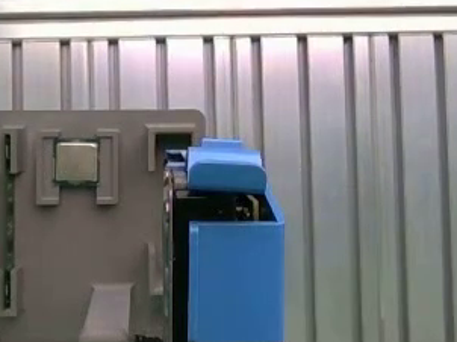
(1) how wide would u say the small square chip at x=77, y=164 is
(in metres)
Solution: about 0.033 m
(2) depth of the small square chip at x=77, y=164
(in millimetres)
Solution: about 472 mm
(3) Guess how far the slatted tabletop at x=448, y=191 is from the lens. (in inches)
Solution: about 20.0 in
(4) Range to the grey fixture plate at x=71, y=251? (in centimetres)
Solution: about 48.1 cm
